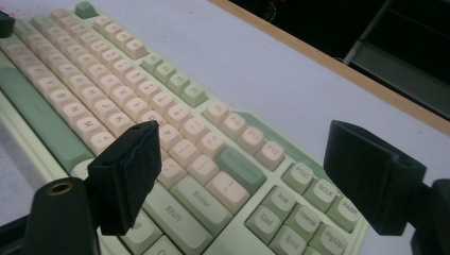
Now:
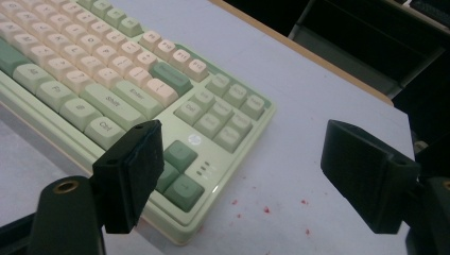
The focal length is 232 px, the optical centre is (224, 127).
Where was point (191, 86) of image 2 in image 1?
[264, 179]
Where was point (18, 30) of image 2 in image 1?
[82, 112]
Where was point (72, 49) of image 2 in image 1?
hidden
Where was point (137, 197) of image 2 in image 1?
on the gripper
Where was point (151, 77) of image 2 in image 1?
[218, 170]
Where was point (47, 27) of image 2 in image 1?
[109, 104]
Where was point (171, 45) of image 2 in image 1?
[240, 120]
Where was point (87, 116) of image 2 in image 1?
[145, 240]
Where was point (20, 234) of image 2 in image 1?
on the gripper
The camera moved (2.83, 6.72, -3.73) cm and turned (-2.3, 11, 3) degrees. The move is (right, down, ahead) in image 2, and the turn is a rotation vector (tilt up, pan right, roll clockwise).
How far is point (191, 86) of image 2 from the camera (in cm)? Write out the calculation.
Match in image 1: (264, 179)
Lens distortion: small
Corrected for the turn = (264, 179) rotated by (2.3, -11, -3) degrees = (221, 168)
Disparity in y = 168 − 86 = 82 px
Pixels from centre = 168 − 127 = 41 px
Depth = (focal length × move down − pixels from centre × move ahead) ÷ disparity = (232 × 6.72 − 41 × (-3.73)) ÷ 82 = (1559.04 − (-152.93)) ÷ 82 = 1711.97 ÷ 82 = 20.9 cm
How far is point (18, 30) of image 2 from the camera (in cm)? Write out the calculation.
Match in image 1: (82, 112)
Lens distortion: small
Corrected for the turn = (82, 112) rotated by (2.3, -11, -3) degrees = (10, 109)
Disparity in y = 109 − 30 = 79 px
Pixels from centre = 109 − 127 = -18 px
Depth = (focal length × move down − pixels from centre × move ahead) ÷ disparity = (232 × 6.72 − (-18) × (-3.73)) ÷ 79 = (1559.04 − 67.14) ÷ 79 = 1491.9 ÷ 79 = 18.9 cm
